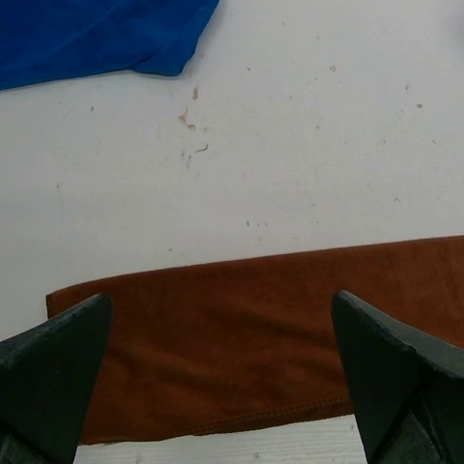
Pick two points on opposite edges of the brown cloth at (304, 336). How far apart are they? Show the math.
Real size ≈ 14.3 cm
Edges: (294, 254), (314, 418)
Size in the image = √((314 − 294)² + (418 − 254)²) = 165 px
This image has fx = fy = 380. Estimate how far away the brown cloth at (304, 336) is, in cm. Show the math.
Depth = focal length × real size ÷ size in the image = 380 × 14.3 ÷ 165 = 32.9 cm
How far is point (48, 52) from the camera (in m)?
0.380
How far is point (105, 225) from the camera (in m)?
0.349
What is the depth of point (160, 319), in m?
0.327
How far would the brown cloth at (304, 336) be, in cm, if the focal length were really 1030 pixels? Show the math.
Depth = focal length × real size ÷ size in the image = 1030 × 14.3 ÷ 165 = 89.3 cm
